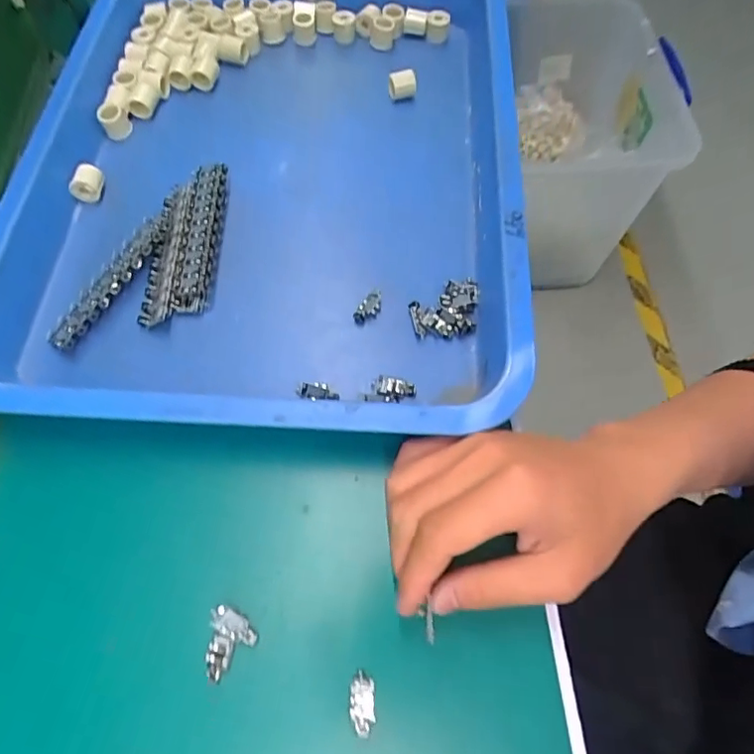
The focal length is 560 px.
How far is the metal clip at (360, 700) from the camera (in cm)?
27.0
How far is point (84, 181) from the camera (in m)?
0.400
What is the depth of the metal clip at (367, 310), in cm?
36.6
